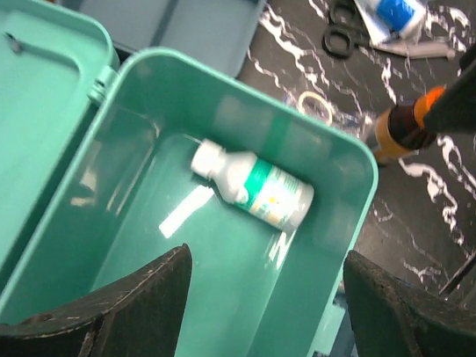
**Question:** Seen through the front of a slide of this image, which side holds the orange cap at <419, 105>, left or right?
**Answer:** right

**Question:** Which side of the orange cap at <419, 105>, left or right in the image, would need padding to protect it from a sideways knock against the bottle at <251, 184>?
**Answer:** left

